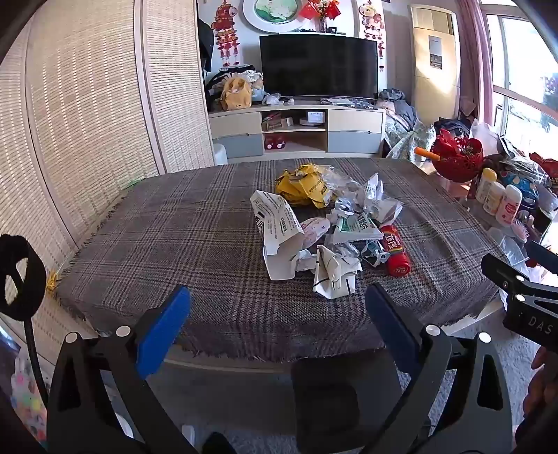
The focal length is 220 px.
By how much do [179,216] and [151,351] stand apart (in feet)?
1.38

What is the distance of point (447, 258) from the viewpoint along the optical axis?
0.28 m

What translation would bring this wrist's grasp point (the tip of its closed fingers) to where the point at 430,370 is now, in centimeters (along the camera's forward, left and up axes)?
(-8.7, -4.9, -1.2)

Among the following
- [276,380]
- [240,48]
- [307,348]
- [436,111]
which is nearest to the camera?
[307,348]

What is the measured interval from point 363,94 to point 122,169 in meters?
1.98

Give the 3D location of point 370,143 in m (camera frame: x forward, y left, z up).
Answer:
(1.547, -0.739, 0.661)

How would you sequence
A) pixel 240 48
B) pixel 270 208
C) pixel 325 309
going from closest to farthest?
pixel 325 309 → pixel 270 208 → pixel 240 48

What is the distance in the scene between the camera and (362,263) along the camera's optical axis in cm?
30.2

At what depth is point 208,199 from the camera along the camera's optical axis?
1.614 feet

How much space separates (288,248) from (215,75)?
75.41 inches

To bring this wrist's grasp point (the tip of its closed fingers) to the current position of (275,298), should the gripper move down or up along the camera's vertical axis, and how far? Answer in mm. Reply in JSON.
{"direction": "down", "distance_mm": 60}

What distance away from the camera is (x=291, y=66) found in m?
1.51

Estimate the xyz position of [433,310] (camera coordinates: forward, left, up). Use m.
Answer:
(0.255, -0.243, -0.134)

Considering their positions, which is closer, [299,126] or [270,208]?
[270,208]

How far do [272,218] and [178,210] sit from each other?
0.843 ft

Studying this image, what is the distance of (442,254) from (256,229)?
13.52 inches

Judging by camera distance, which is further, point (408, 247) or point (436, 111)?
point (436, 111)

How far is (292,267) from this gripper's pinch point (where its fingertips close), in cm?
15.9

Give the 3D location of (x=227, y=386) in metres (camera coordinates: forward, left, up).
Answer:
(0.454, 0.141, -0.438)

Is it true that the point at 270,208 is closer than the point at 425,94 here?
Yes

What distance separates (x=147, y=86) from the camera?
0.57 meters

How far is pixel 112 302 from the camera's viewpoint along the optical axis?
255 mm

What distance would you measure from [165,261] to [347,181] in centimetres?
34.4

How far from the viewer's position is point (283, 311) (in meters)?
0.25

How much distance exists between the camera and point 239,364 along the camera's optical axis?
0.47 metres

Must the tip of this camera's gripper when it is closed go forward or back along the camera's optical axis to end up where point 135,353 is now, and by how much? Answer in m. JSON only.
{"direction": "back", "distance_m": 0.073}

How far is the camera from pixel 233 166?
64.7 centimetres
